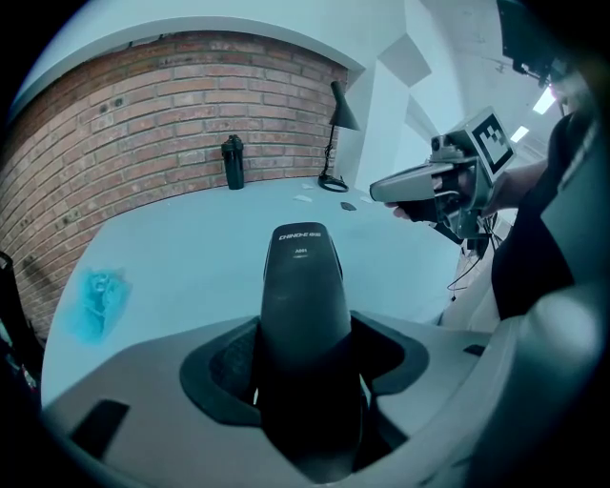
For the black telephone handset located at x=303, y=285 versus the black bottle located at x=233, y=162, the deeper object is the black bottle.
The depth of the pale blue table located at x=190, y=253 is 25.2 centimetres.
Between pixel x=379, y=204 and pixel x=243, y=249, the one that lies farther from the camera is pixel x=379, y=204.
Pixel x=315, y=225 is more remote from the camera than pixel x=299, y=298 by 3.4 centimetres.
